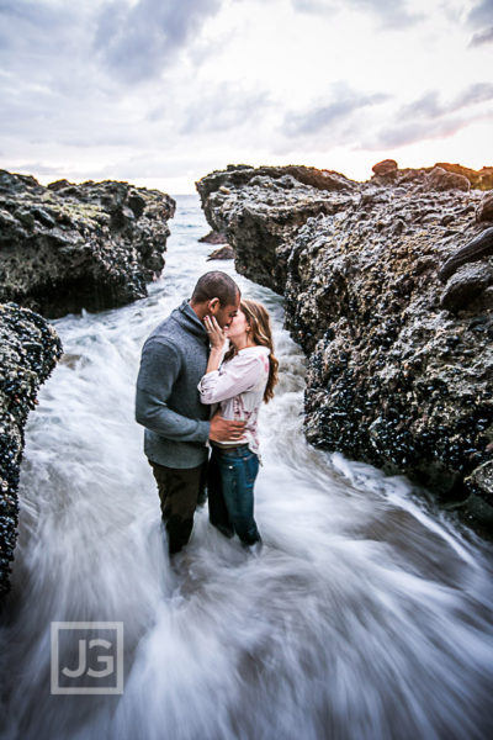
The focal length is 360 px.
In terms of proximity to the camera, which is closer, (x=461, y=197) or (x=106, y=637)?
(x=106, y=637)

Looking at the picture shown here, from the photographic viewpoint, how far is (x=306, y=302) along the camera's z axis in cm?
639

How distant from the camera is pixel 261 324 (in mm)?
2748

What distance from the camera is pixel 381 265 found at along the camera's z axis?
4.68 meters

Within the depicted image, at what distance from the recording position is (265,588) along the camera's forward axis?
3293mm

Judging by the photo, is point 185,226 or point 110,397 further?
point 185,226

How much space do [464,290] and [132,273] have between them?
417 inches

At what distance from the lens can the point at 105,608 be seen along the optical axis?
319 cm

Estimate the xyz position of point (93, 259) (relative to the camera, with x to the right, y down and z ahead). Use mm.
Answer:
(-4028, -2895, 9492)

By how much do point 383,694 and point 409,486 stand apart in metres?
1.93

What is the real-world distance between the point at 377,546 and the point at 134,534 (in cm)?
255

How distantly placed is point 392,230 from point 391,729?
503 centimetres

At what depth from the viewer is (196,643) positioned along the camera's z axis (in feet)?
9.53

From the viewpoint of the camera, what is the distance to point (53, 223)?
347 inches

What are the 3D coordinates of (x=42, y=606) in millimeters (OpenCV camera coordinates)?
(-1782, 2062, 3160)

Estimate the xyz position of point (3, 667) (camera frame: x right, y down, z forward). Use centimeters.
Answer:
(-181, 221, 269)

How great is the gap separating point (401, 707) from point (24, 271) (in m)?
9.45

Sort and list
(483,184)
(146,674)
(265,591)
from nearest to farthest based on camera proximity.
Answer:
(146,674), (265,591), (483,184)

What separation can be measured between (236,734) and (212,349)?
2566 millimetres

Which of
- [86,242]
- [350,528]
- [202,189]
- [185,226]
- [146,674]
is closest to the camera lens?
[146,674]

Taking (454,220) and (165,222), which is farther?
(165,222)

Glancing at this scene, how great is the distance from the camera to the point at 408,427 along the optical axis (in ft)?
11.7

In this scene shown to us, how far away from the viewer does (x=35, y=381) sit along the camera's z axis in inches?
168
